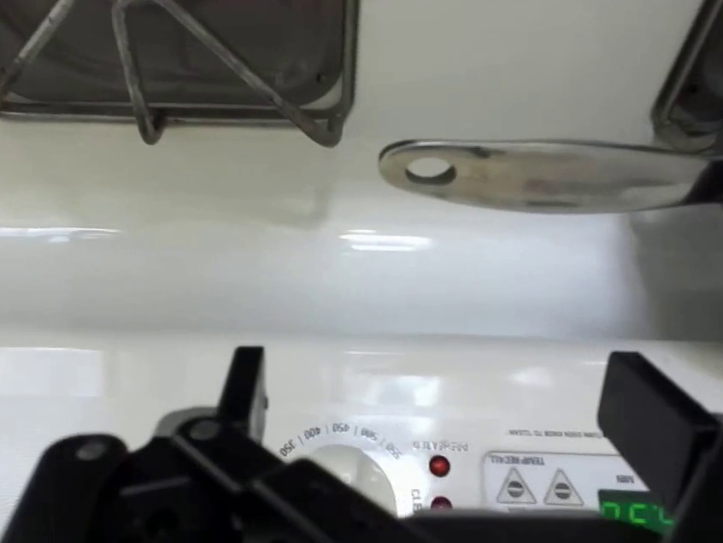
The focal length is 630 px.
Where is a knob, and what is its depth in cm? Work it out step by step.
Location: (345, 461)
Endpoints: (323, 446), (394, 493)
Apparent size = √((394 − 323)² + (493 − 446)²) = 85 px
Physical size ≈ 3.7 cm
Depth = focal length × physical size ÷ apparent size = 630 × 3.7 ÷ 85 = 27.4 cm
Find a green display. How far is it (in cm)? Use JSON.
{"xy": [630, 506], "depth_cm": 26.9}
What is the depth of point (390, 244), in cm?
40.8
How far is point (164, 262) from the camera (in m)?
0.410
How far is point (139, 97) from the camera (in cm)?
32.8
